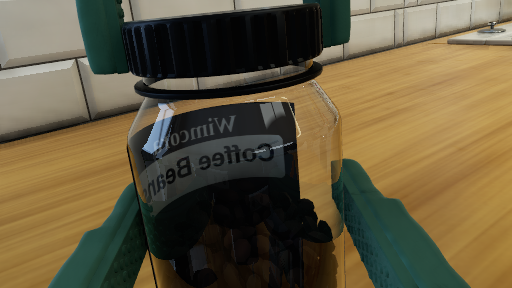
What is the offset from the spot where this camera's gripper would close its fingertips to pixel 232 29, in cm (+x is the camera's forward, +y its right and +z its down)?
(-6.7, -0.1, -4.7)

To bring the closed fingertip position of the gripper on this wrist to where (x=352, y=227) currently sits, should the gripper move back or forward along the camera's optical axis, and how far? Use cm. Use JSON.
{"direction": "back", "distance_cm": 3.2}

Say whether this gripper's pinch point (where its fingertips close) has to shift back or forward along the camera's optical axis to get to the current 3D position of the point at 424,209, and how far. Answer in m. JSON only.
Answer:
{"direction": "forward", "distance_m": 0.132}

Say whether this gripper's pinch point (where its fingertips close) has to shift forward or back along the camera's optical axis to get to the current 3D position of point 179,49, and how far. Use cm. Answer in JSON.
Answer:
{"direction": "back", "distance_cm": 6.5}

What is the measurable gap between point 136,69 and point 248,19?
3.7 cm

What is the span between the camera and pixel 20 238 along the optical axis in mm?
315

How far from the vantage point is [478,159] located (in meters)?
0.372

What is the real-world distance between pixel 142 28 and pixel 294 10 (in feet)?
0.131

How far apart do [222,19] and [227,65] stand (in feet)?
0.037

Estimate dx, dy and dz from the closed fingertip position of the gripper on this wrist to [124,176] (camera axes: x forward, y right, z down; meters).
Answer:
(0.247, -0.130, 0.015)

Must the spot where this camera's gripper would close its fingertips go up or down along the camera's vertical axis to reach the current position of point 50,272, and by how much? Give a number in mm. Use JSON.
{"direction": "down", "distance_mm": 67}

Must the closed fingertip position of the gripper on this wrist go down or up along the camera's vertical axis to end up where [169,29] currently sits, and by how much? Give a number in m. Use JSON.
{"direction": "up", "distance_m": 0.047}

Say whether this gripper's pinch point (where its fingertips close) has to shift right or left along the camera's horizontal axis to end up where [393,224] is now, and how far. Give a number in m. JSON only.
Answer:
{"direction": "right", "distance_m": 0.043}

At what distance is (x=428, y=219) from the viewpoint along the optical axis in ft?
0.938

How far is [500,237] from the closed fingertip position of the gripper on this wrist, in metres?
0.190

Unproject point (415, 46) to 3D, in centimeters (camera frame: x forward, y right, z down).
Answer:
(107.7, 42.6, -26.0)

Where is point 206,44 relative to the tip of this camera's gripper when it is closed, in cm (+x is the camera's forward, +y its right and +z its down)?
(-6.7, -0.7, -4.3)

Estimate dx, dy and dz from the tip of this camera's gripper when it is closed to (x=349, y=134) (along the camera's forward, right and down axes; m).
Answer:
(0.303, 0.114, -0.029)

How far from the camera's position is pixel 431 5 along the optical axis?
1139mm

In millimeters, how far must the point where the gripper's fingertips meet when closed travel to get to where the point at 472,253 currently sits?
165
